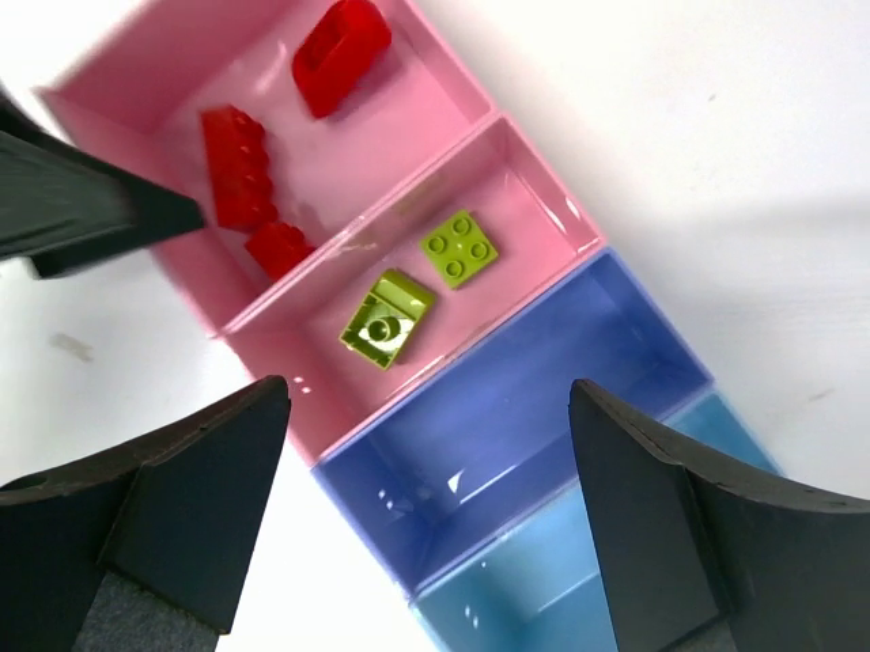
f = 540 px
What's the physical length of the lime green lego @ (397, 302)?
about 1.9 in
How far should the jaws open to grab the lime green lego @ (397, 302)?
about 1.2 in
